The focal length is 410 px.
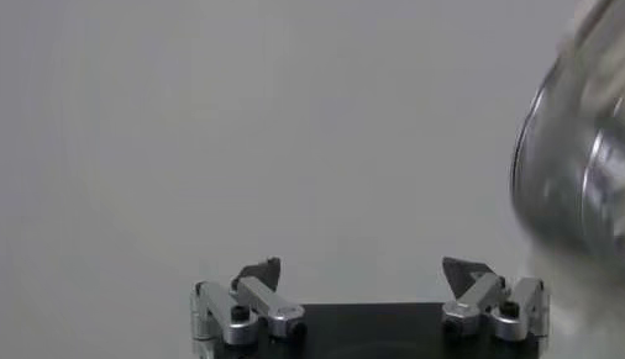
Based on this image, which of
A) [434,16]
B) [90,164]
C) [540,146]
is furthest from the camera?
[90,164]

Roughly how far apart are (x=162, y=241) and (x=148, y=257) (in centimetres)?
3.6

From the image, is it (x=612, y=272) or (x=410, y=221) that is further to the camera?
(x=410, y=221)

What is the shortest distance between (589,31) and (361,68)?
0.878 feet

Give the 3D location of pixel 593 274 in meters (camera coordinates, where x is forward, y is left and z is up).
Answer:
(0.222, -0.162, -0.055)

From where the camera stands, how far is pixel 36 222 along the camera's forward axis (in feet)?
2.164

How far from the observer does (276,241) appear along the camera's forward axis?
60.3 centimetres

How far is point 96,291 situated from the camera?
66.6cm

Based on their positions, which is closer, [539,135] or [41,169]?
[539,135]

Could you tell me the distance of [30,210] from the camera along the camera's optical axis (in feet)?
2.158

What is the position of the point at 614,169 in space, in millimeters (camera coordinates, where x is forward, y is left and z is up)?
(323, -256, 8)

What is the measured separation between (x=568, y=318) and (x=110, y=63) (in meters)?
0.613

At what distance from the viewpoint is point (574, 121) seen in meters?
0.347

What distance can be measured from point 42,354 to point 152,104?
0.468 meters

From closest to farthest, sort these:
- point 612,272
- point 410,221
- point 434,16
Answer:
point 612,272 < point 434,16 < point 410,221

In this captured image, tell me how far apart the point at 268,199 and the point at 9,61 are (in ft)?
1.395

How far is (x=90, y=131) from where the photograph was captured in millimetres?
613

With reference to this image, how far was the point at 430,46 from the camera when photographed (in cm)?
51.9

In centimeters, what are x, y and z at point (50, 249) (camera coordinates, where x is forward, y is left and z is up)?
(66.4, 41.0, -11.0)

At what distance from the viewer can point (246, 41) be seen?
0.546 metres

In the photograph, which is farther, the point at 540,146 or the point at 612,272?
the point at 540,146

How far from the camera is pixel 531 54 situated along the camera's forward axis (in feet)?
1.656

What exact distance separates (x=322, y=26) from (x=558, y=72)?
29.3 cm
